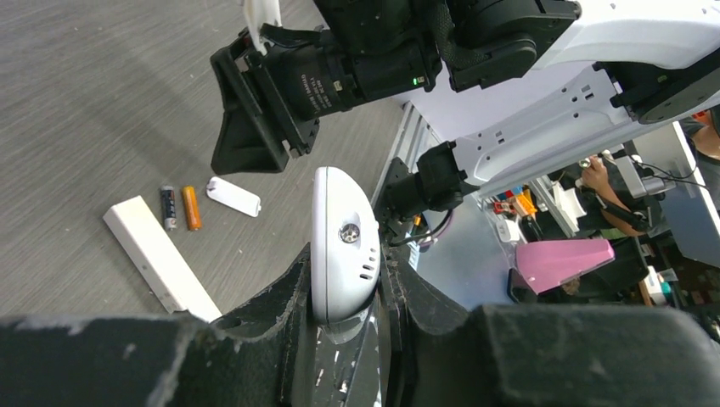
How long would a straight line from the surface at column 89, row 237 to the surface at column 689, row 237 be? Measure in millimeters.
About 1170 mm
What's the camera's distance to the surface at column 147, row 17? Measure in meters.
About 0.405 m
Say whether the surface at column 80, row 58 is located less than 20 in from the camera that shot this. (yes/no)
Yes
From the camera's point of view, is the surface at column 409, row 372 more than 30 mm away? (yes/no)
Yes
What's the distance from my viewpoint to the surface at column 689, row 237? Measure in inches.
About 34.5 in
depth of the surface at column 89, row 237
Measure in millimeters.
About 288 mm
